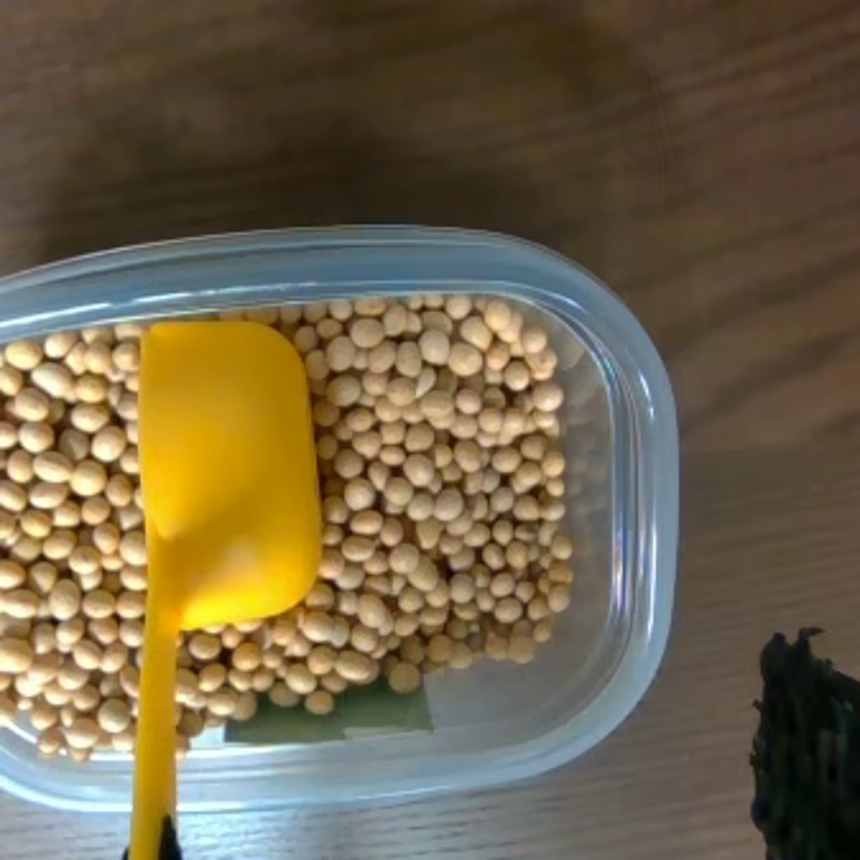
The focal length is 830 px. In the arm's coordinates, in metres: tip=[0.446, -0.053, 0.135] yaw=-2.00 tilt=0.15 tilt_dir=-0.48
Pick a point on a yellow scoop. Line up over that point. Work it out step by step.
Yellow scoop: at (228, 450)
Spot straight below the gripper: (312, 534)
Offset right in the picture ≈ -0.016 m
Offset up in the picture ≈ 0.018 m
Picture right, in the arm's axes = (cos(yaw), sin(yaw)) = (cos(-2.00), sin(-2.00)) = (-0.416, -0.909)
Picture up, in the arm's axes = (-sin(yaw), cos(yaw)) = (0.909, -0.416)
Move = offset right × picture right + offset up × picture up = -0.016 × (-0.416, -0.909) + 0.018 × (0.909, -0.416) = (0.023, 0.007) m
Goal = tip + move = (0.446, -0.053) + (0.023, 0.007) = (0.469, -0.046) m
Distance to move = √(0.023² + 0.007²) = 0.024 m
Already lined up (within 0.02 m)? 0.024 ≥ 0.02, so no
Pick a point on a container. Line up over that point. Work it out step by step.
Container: at (521, 715)
Spot straight below the gripper: (312, 534)
Offset right in the picture ≈ 0.048 m
Offset up in the picture ≈ -0.046 m
Picture right, in the arm's axes = (cos(yaw), sin(yaw)) = (cos(-2.00), sin(-2.00)) = (-0.416, -0.909)
Picture up, in the arm's axes = (-sin(yaw), cos(yaw)) = (0.909, -0.416)
Move = offset right × picture right + offset up × picture up = 0.048 × (-0.416, -0.909) + (-0.046) × (0.909, -0.416) = (-0.062, -0.024) m
Goal = tip + move = (0.446, -0.053) + (-0.062, -0.024) = (0.384, -0.077) m
Distance to move = √((-0.062)² + (-0.024)²) = 0.066 m
Already lined up (within 0.02 m)? 0.066 ≥ 0.02, so no
